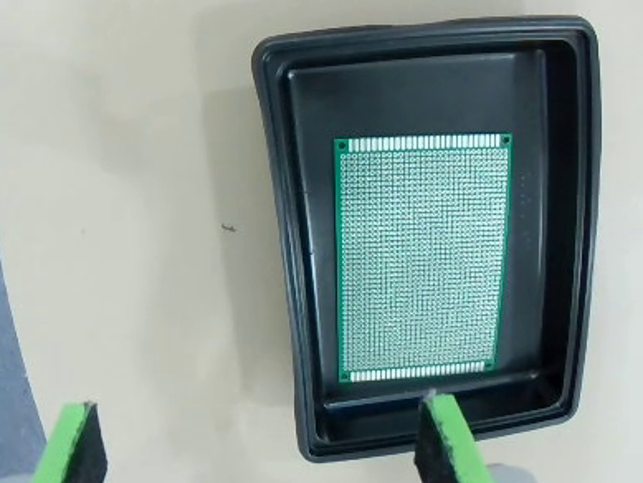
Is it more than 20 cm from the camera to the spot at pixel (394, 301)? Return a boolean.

true

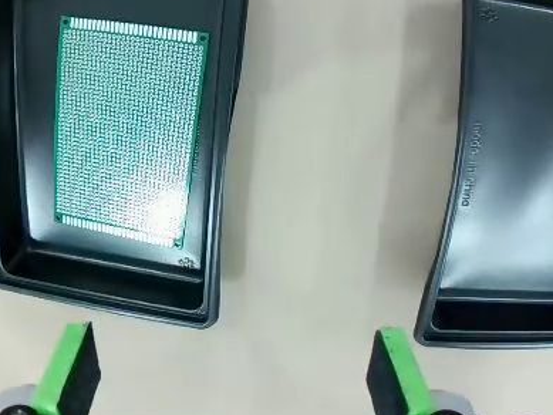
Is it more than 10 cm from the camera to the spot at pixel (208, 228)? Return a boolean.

true

